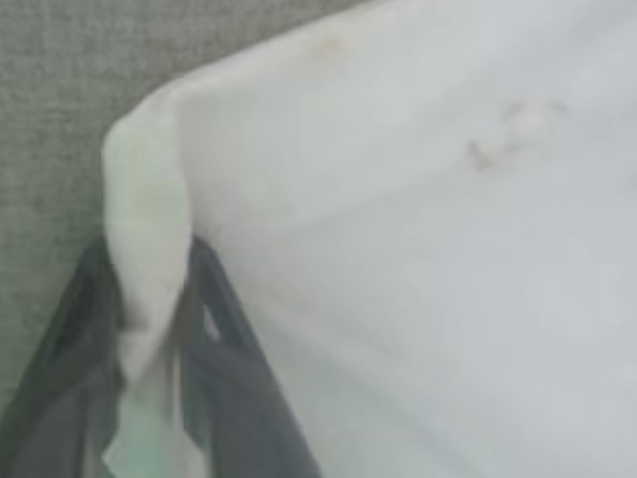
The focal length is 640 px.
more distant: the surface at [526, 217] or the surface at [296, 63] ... the surface at [526, 217]
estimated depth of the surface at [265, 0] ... 8.6 cm
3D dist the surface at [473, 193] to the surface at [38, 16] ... 7.0 cm
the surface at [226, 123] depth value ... 8.8 cm
